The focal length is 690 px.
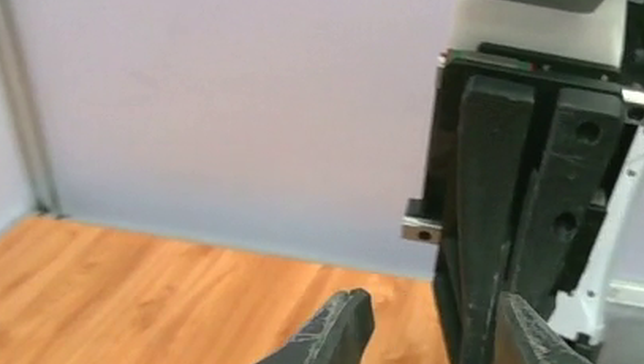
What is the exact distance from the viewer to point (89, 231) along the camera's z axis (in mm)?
1017

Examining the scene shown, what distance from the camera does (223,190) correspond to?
101.3cm

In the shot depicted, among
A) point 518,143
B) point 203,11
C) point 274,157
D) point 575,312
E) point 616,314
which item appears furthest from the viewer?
point 274,157

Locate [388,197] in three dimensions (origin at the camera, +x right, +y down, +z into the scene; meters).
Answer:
(0.093, 0.021, 0.933)

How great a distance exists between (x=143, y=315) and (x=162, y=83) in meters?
0.313

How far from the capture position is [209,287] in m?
0.897

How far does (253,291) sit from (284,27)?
1.087ft

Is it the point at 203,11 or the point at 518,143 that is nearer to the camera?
the point at 518,143

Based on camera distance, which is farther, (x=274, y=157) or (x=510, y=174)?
(x=274, y=157)

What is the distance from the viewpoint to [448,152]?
244 mm

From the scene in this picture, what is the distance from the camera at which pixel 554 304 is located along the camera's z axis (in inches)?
9.34

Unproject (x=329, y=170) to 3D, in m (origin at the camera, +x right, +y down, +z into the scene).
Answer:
(0.014, -0.015, 0.943)

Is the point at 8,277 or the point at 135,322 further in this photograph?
the point at 8,277

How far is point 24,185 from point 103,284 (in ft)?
0.878

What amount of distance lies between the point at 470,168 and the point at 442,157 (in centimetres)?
2.6

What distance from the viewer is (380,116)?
2.897ft

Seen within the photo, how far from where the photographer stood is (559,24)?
0.702ft

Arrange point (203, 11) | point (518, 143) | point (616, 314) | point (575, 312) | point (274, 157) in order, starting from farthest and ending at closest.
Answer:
point (274, 157) > point (203, 11) > point (616, 314) > point (575, 312) > point (518, 143)

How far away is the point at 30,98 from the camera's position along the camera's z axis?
104.0 centimetres

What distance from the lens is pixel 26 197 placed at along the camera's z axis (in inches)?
42.93

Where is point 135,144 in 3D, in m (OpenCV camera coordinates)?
(-0.258, -0.051, 1.025)

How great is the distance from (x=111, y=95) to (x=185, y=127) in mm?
110

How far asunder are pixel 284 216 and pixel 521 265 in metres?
0.786
